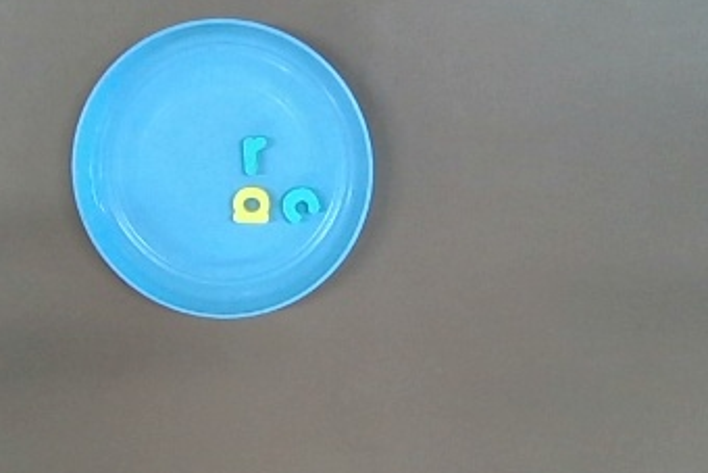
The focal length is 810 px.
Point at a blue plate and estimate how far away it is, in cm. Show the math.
Pixel: (223, 157)
Endpoints: (73, 168), (371, 168)
Apparent size = 371 - 73 = 298 px
Actual size: about 19.5 cm
Depth = focal length * actual size / apparent size = 810 * 19.5 / 298 = 53.0 cm
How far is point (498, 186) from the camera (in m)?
0.549
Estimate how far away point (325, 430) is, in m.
0.584
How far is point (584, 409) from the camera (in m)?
0.577
